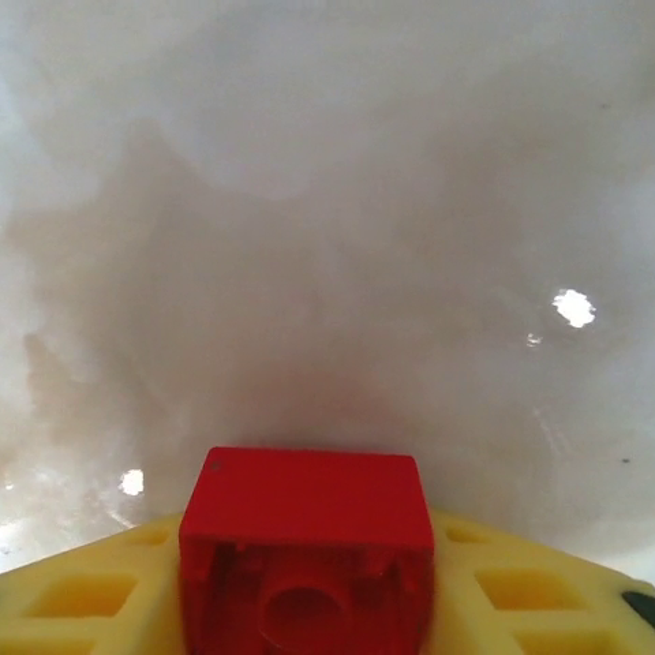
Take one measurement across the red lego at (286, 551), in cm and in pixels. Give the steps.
Physical size ≈ 3.3 cm
Endpoints: (180, 551), (433, 551)
Size in the image = 433 − 180 = 253 px
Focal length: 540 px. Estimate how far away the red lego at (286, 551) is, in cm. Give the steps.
Distance from the camera = focal length × physical size / size in the image = 540 × 3.3 / 253 = 7.0 cm
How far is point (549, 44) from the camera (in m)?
0.07
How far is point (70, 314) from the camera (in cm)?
8.3
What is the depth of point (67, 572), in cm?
6.9
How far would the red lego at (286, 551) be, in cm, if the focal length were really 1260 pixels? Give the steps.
Distance from the camera = focal length × physical size / size in the image = 1260 × 3.3 / 253 = 16.4 cm
